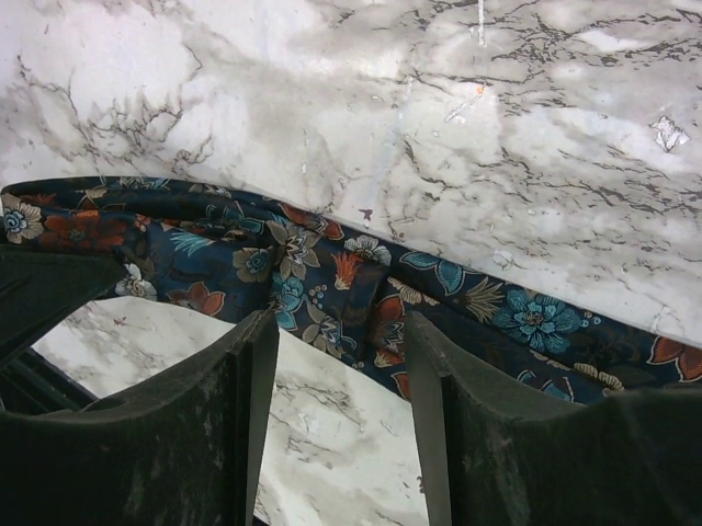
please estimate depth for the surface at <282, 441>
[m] approx. 0.249 m
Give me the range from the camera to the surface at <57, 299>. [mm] approx. 184 mm
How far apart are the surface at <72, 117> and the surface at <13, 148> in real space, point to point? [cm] approx. 7.4 cm
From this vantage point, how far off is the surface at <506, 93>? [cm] approx. 16.1 cm
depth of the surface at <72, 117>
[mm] approx. 270 mm
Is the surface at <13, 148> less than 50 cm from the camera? yes
